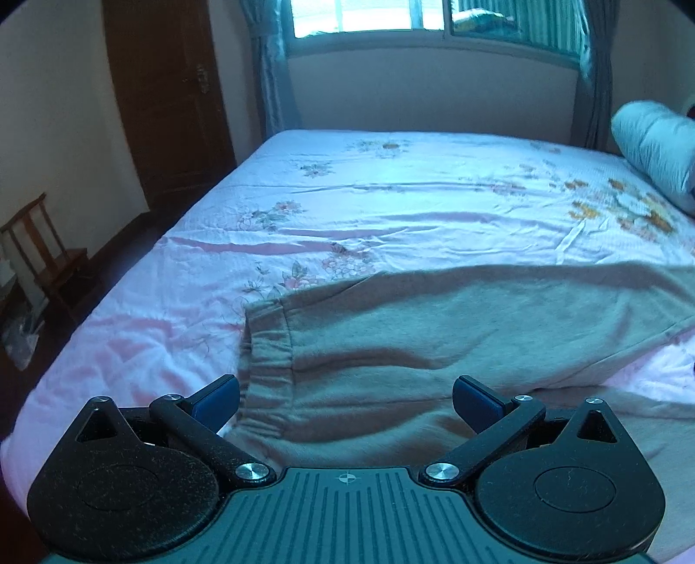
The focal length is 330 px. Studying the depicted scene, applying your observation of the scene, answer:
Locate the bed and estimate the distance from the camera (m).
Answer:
(391,208), 0.605 m

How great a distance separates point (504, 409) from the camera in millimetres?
93

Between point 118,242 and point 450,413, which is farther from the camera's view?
point 118,242

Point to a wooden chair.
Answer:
(44, 256)

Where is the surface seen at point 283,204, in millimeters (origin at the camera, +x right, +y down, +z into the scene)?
(-136, -206, 665)

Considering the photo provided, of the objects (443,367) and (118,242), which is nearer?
(443,367)

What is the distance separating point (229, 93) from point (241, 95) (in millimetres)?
80

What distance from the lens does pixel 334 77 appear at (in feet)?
4.397

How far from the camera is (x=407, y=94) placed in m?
1.343

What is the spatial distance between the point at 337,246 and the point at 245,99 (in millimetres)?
1501

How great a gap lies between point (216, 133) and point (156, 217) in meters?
0.807

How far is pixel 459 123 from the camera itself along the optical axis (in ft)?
4.554

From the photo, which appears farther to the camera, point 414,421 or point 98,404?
point 414,421

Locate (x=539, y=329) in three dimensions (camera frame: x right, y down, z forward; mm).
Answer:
(233, 35, 345)

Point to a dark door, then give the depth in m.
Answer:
[170, 96], 1.454 m

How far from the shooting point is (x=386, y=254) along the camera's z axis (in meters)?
0.495

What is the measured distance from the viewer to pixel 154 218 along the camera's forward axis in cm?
198.1

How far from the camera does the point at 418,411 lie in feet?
0.895

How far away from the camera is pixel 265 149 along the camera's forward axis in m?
1.014

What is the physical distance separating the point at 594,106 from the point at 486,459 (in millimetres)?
1894
